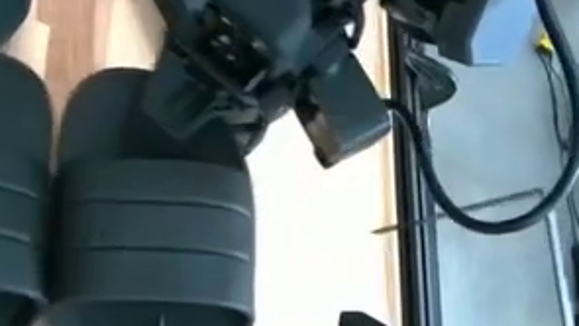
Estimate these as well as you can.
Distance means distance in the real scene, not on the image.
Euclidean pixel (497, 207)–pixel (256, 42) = 247.1 centimetres
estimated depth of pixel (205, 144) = 34.5 centimetres
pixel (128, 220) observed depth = 29.3 centimetres
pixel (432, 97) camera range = 70.8 centimetres
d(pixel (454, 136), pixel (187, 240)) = 232.3 centimetres
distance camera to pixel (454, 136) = 252.9 centimetres
